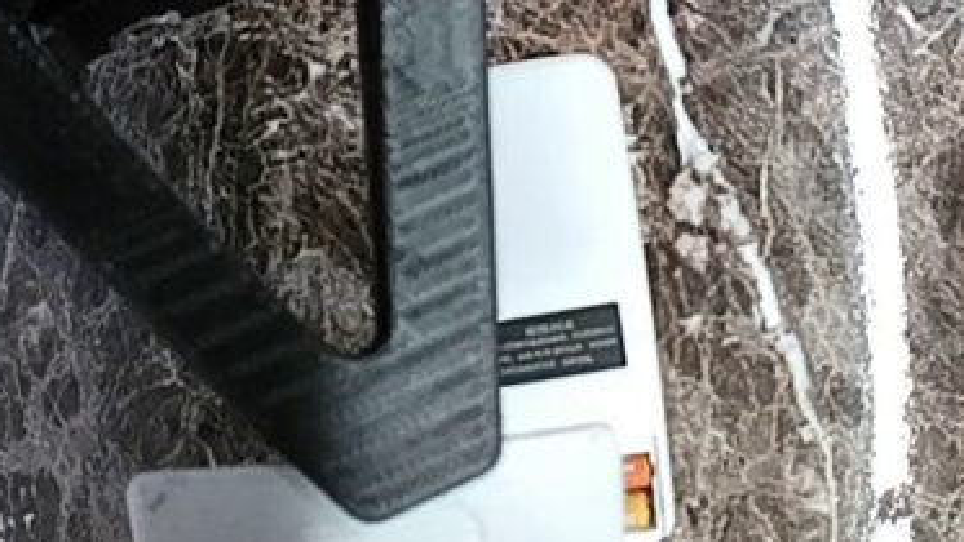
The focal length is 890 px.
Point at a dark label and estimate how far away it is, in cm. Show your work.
Location: (559, 344)
Edges: (554, 313), (564, 374)
Size in the image = √((564 − 554)² + (374 − 313)²) = 62 px
Physical size ≈ 1.6 cm
Depth = focal length × physical size ÷ size in the image = 890 × 1.6 ÷ 62 = 23.0 cm
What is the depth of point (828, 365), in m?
0.215
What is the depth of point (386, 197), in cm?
7.5
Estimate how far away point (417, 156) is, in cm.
7.5
